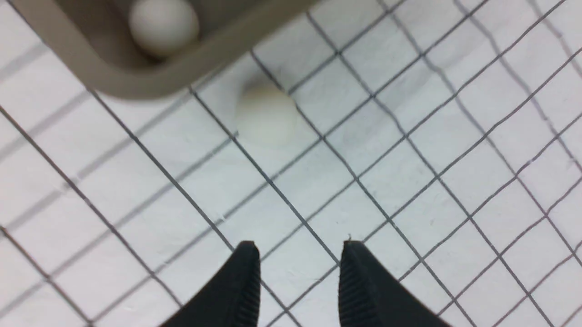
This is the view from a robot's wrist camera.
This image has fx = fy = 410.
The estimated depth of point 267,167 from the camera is 0.273 m.
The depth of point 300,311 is 0.276 m.
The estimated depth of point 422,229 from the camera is 0.291 m.
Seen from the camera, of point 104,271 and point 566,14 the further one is point 566,14.
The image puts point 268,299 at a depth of 0.273 m.
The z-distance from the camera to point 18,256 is 0.247 m.
